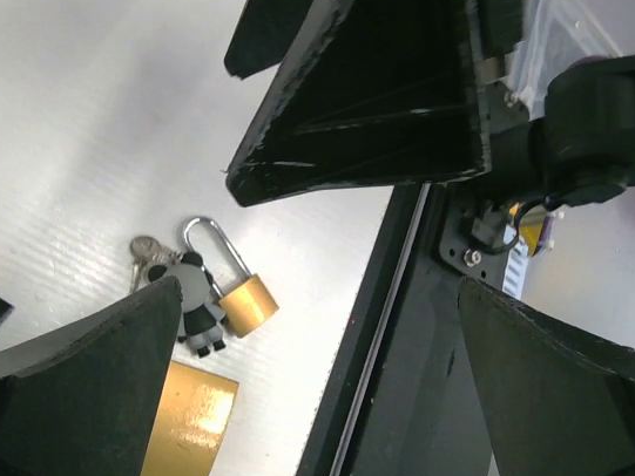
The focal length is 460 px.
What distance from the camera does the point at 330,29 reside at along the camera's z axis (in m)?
0.11

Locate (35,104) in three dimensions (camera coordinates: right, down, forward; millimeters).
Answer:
(-144, -68, 234)

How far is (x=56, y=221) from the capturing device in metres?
0.23

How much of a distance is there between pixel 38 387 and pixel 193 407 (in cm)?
17.5

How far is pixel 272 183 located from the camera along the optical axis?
0.15 m

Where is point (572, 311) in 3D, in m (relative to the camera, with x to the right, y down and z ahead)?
(0.258, 0.074, 0.459)

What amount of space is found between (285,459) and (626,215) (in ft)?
1.65

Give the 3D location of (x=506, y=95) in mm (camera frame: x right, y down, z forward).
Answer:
(183, -138, 440)

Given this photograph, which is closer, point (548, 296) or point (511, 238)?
point (511, 238)

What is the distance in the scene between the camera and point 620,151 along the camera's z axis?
0.913 ft

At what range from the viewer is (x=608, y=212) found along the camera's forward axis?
0.53 metres

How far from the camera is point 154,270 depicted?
0.807ft

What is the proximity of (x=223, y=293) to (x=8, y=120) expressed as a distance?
0.14 metres

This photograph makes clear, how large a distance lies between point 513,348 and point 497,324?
0.01 metres

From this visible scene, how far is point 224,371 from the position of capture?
268mm

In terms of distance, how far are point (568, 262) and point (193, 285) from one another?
1.294 ft

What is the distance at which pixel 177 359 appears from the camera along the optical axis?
0.25 meters

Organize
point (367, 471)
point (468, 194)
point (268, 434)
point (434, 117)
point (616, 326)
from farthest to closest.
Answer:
point (616, 326)
point (468, 194)
point (367, 471)
point (268, 434)
point (434, 117)

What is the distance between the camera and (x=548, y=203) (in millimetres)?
344

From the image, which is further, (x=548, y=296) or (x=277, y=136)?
(x=548, y=296)

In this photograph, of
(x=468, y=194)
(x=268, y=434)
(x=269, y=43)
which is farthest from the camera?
(x=468, y=194)

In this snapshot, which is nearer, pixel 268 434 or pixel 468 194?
pixel 268 434

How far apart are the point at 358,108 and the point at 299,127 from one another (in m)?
0.02
